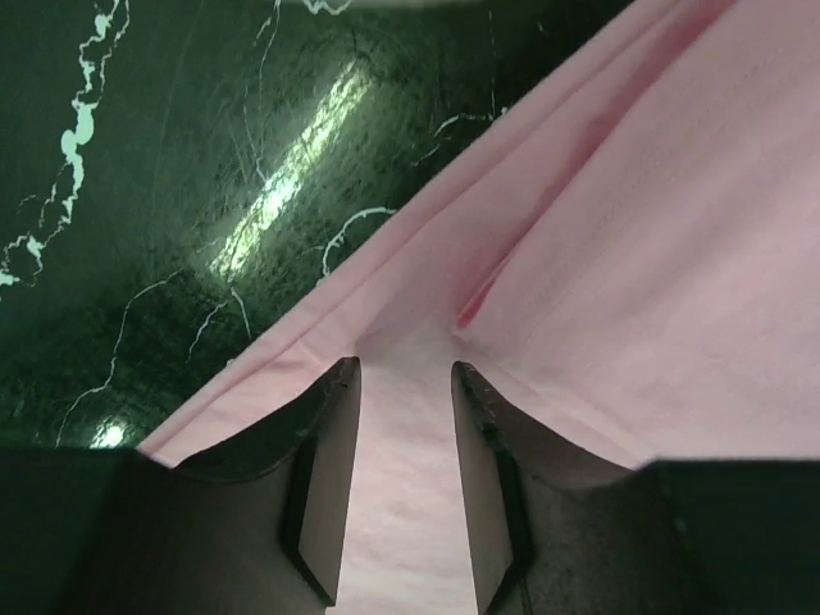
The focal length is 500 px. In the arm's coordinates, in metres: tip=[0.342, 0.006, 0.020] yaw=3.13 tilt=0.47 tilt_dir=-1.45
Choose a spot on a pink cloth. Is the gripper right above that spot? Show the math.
Pink cloth: pixel (616, 253)
Going straight down, the gripper lands at: (408, 360)
Offset right in the picture ≈ 0.058 m
Offset up in the picture ≈ 0.038 m
Picture right, in the arm's axes = (cos(yaw), sin(yaw)) = (cos(3.13), sin(3.13)) = (-1.000, 0.012)
Picture up, in the arm's axes = (-sin(yaw), cos(yaw)) = (-0.012, -1.000)
Move = offset right · picture right + offset up · picture up = 0.058 · (-1.000, 0.012) + 0.038 · (-0.012, -1.000) = (-0.058, -0.037) m
Goal = tip + move = (0.342, 0.006) + (-0.058, -0.037) = (0.284, -0.031) m
Distance to move = √((-0.058)² + (-0.037)²) = 0.069 m
Lined up (within 0.02 m)? 0.069 ≥ 0.02, so no
